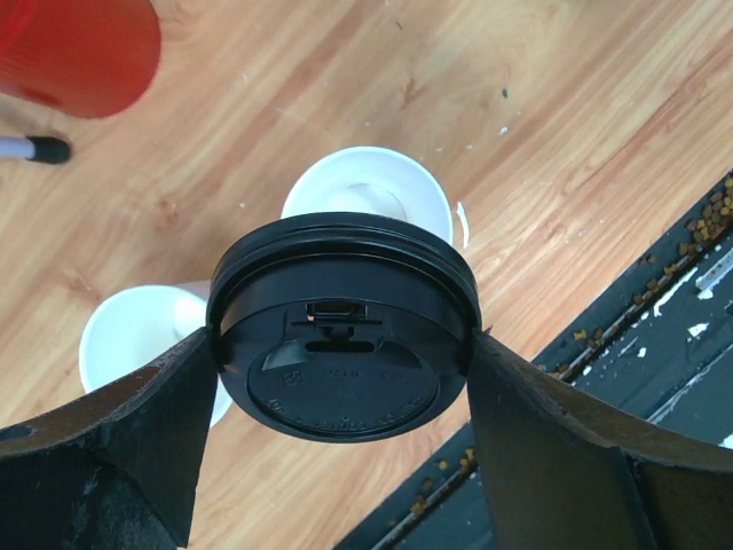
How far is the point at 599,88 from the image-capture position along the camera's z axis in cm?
35.3

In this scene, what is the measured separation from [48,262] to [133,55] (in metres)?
0.168

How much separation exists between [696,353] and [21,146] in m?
0.503

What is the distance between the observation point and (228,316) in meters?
0.131

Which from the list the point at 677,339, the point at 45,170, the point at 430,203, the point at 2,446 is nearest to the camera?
the point at 2,446

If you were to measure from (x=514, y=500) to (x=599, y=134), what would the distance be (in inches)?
12.67

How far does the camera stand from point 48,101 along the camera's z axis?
301 millimetres

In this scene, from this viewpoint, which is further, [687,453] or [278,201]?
[278,201]

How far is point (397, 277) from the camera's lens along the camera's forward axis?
0.411 ft

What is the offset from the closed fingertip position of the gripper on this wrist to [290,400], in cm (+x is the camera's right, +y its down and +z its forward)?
(-1.7, 2.0, 0.2)

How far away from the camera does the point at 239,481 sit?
15.33 inches

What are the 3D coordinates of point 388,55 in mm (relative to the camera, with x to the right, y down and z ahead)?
(15, -153, 348)

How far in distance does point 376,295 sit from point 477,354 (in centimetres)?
3.5

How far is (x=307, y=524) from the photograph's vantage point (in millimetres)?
395

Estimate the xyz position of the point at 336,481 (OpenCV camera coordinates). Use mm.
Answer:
(-24, 164, 390)

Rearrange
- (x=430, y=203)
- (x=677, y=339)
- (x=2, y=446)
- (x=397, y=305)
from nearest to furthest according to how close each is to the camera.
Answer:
1. (x=2, y=446)
2. (x=397, y=305)
3. (x=430, y=203)
4. (x=677, y=339)

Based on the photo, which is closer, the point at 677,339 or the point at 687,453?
the point at 687,453

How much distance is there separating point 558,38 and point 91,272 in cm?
37.8

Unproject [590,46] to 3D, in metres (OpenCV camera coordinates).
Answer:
(0.156, -0.159, 0.349)

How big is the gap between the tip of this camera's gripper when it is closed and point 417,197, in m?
0.136

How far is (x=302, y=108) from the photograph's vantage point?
35.1 cm

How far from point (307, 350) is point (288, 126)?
0.841ft

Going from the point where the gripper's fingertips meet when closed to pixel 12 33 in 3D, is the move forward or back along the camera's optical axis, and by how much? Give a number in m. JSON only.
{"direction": "forward", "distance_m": 0.068}

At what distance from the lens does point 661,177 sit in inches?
14.23

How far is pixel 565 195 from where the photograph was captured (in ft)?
1.189

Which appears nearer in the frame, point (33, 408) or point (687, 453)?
point (687, 453)

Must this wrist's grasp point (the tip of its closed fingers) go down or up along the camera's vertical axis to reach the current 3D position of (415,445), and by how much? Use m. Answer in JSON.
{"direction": "down", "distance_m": 0.114}
